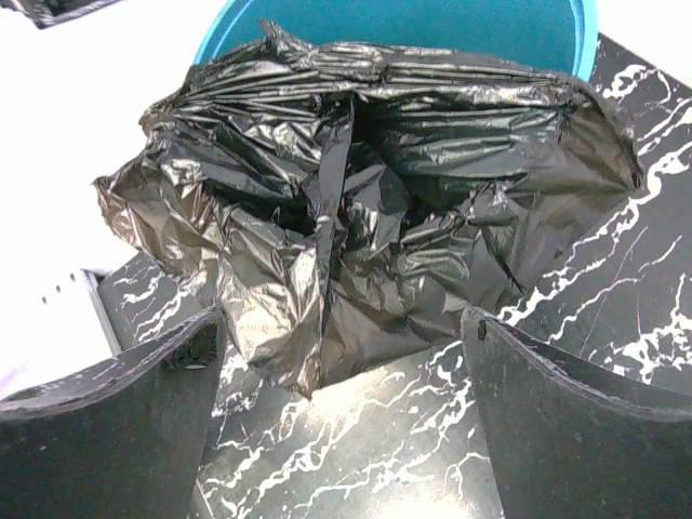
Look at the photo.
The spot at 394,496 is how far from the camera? Approx. 421 millimeters
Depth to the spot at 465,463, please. Approx. 410 millimeters
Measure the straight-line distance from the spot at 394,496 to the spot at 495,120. Approx. 374 millimeters
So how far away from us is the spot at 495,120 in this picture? Approx. 203 millimeters
